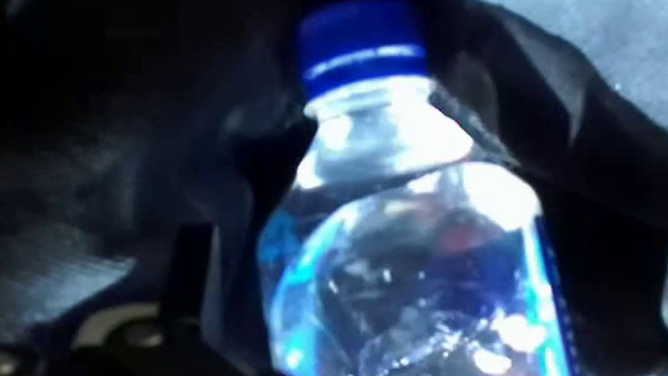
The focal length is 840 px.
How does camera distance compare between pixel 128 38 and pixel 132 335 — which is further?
pixel 128 38

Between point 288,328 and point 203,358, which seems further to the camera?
point 288,328

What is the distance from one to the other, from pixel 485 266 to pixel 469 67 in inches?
1.70

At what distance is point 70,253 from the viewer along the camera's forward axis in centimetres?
15.8

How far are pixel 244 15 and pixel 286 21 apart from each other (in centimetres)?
1.0

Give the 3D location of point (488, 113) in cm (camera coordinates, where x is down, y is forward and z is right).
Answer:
(-1.6, 17.8, 3.2)

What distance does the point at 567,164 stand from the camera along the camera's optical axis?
18.3cm

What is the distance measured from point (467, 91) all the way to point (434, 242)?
0.113 feet

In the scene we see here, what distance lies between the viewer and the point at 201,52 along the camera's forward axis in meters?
0.168

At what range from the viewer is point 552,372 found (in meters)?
0.162

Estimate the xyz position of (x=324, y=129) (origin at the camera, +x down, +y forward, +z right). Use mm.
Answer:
(-12, 175, -2)

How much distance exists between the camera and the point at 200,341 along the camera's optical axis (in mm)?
115

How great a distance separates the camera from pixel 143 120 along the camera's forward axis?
162 mm

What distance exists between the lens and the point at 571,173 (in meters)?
0.184

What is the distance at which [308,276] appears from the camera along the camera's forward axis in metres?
0.169

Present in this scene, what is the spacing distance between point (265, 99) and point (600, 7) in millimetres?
70

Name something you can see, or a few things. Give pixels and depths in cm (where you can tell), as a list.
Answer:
- bottle (398, 254)
- blue cap (360, 41): 17.1 cm
